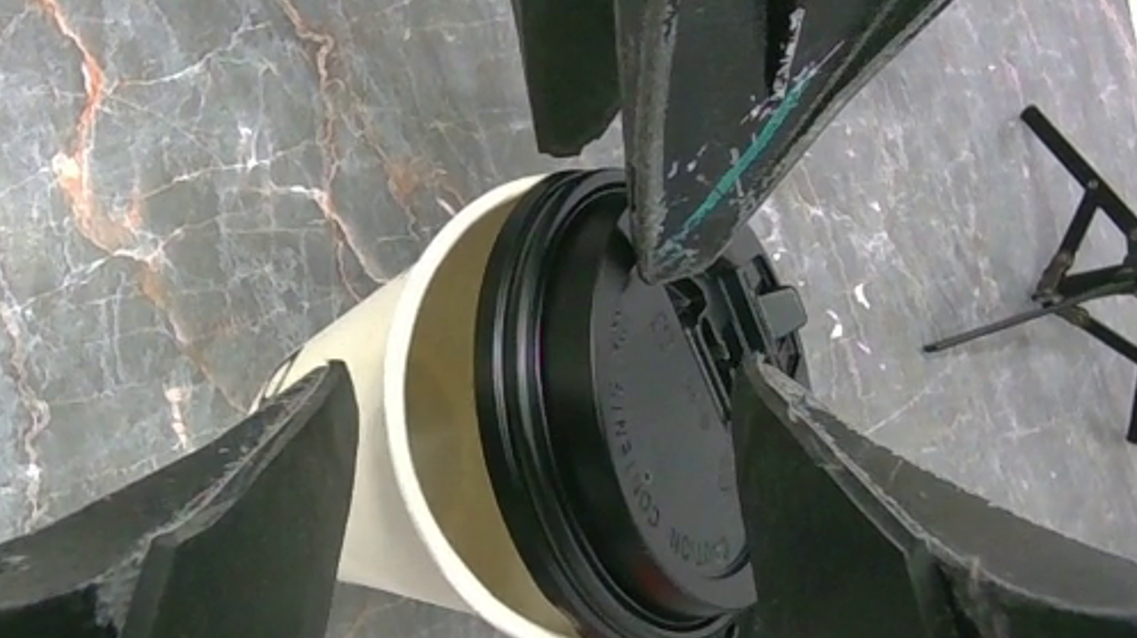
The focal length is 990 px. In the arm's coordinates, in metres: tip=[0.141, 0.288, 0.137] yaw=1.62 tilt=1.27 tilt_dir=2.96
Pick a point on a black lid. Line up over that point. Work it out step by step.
Black lid: at (616, 351)
Going straight down, the gripper lands at: (520, 390)
Error right in the image ~ 0.016 m
Error up in the image ~ 0.007 m
Image right, in the arm's axes = (cos(yaw), sin(yaw)) = (cos(1.62), sin(1.62)) = (-0.049, 0.999)
Image up, in the arm's axes = (-sin(yaw), cos(yaw)) = (-0.999, -0.049)
Move = error right * image right + error up * image up = 0.016 * (-0.049, 0.999) + 0.007 * (-0.999, -0.049) = (-0.008, 0.016) m
Goal = tip + move = (0.141, 0.288) + (-0.008, 0.016) = (0.133, 0.304) m
Distance to move = sqrt((-0.008)**2 + 0.016**2) = 0.018 m
Lined up before moving (within 0.02 m)? 0.018 < 0.02, so yes
